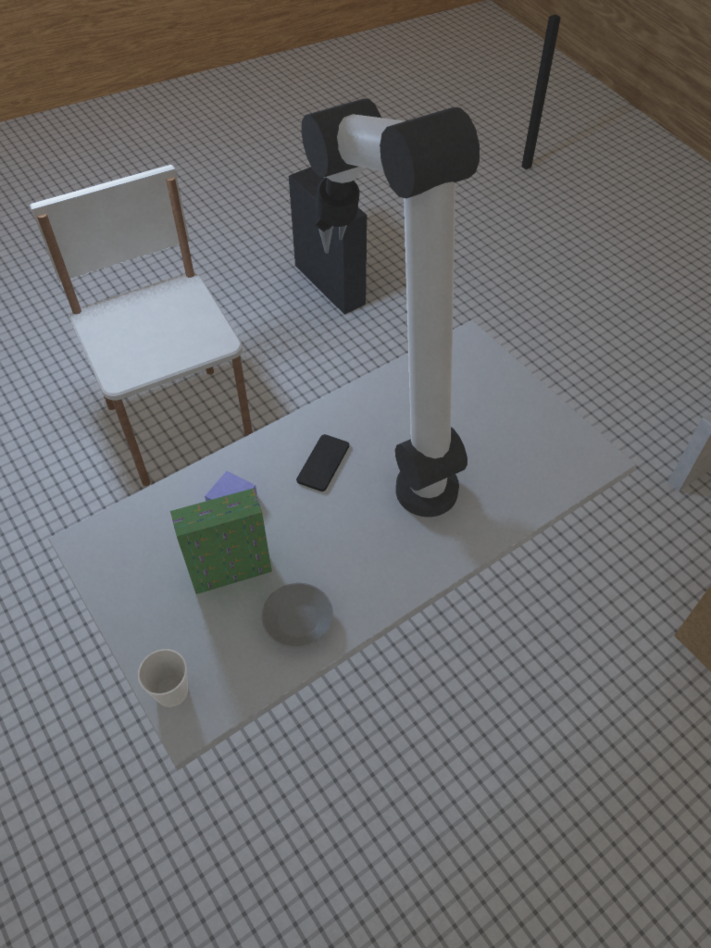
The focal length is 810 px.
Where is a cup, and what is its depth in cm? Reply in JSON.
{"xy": [164, 677], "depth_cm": 154.5}
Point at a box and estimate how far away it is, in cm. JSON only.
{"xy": [222, 540], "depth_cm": 154.1}
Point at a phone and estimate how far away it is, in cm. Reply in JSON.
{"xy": [322, 463], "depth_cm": 185.2}
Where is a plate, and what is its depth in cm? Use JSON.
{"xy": [297, 615], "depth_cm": 163.0}
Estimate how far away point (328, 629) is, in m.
1.588
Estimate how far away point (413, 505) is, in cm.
175.3
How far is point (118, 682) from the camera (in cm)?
231.9
